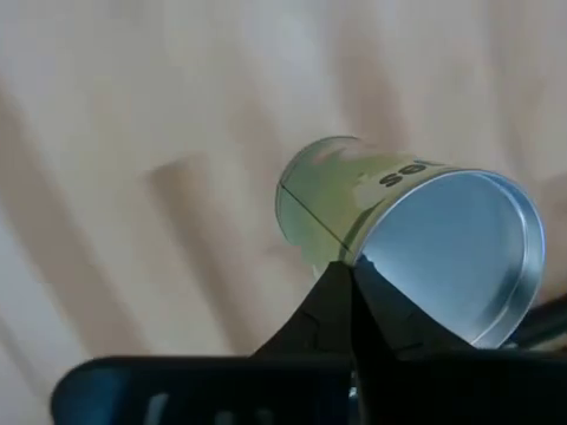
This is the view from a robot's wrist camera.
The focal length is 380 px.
Prompt: If I'm looking through this camera, how far away is the spot at pixel 229,309, in cm?
Response: Roughly 27.1 centimetres

Prompt: Answer this for the image: the spot at pixel 427,174 closer to the camera than the spot at pixel 119,247? Write 1 for yes and 0 for no.
Response: 1

Prompt: Which one is more distant from the lens: the spot at pixel 330,67 or the spot at pixel 372,175?
Response: The spot at pixel 330,67

Prompt: Does the spot at pixel 462,222 fall at a range of less than 6.3 centimetres from the camera? Write 1 for yes and 0 for no.
Response: 0

